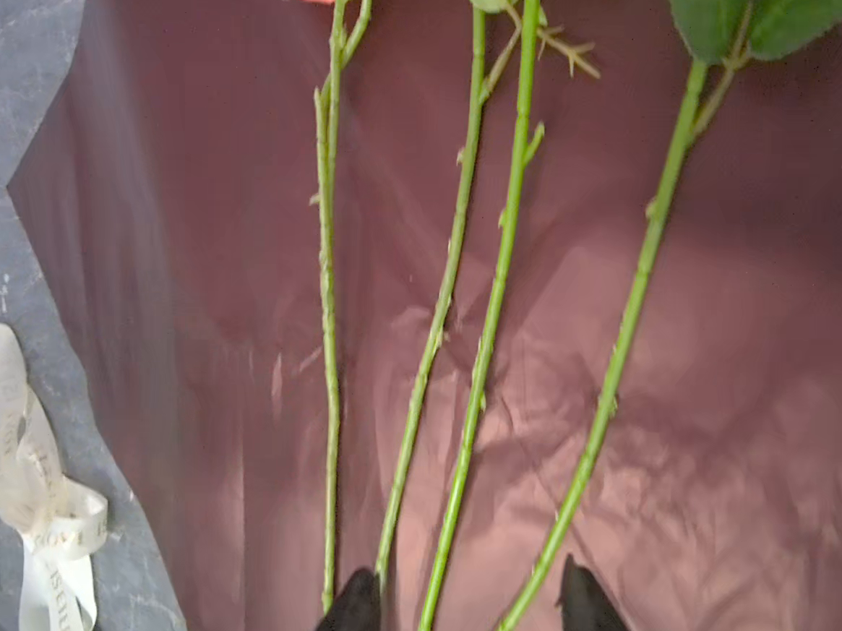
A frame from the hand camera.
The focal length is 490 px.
Slicing the image top to bottom at a point between the green stem at (479, 379) and the cream lettered ribbon at (7, 464), would the green stem at (479, 379) be in the right or left half?
A. left
B. right
=> B
Which direction should a lid resting on the cream lettered ribbon at (7, 464) be shifted in the image to cover the green stem at (479, 379) instead, left or right?
A. right
B. left
=> A
If the cream lettered ribbon at (7, 464) were put where the green stem at (479, 379) is and the green stem at (479, 379) where the cream lettered ribbon at (7, 464) is, would the green stem at (479, 379) be moving away from the camera?
A. no
B. yes
=> B
If the two objects were slid sideways until they lined up along the camera's line of sight, which would be blocked from view, the cream lettered ribbon at (7, 464) or the green stem at (479, 379)?
A. the cream lettered ribbon
B. the green stem
=> A
